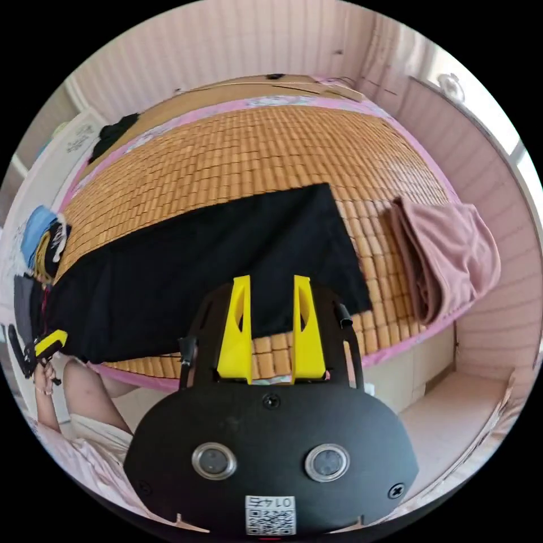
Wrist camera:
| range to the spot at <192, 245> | 22.6 cm |
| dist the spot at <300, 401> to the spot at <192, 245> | 24.3 cm |
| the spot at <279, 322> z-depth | 20.0 cm |
